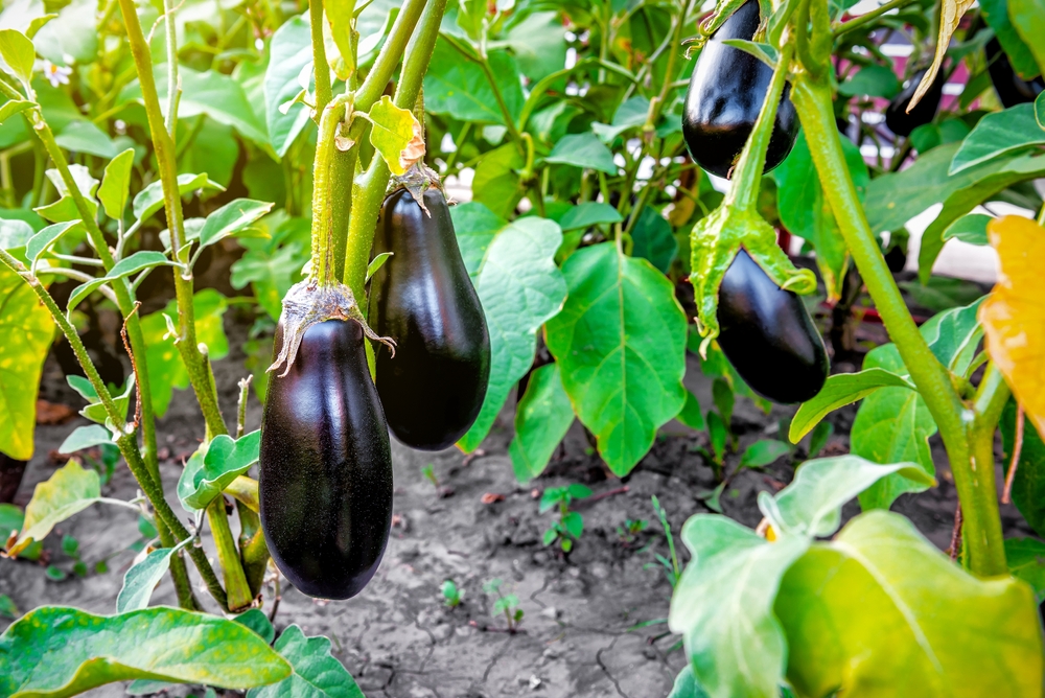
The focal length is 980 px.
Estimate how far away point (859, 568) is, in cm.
47.7
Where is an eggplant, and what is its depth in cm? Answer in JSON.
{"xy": [325, 464], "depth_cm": 59.9}
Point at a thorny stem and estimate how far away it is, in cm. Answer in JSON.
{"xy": [904, 330], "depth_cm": 64.1}
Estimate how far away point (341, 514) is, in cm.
60.9
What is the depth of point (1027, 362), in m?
0.518
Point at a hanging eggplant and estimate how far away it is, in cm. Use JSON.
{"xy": [427, 325], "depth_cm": 68.9}
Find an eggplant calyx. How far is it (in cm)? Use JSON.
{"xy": [722, 254], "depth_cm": 62.2}
